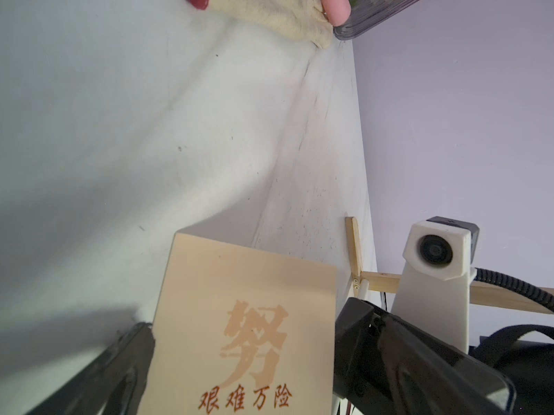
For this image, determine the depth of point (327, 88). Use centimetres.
30.3 centimeters

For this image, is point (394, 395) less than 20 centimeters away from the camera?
Yep

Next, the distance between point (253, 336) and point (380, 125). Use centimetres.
59.9 centimeters

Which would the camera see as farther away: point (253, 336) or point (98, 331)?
Point (253, 336)

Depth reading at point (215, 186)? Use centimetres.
12.5 centimeters

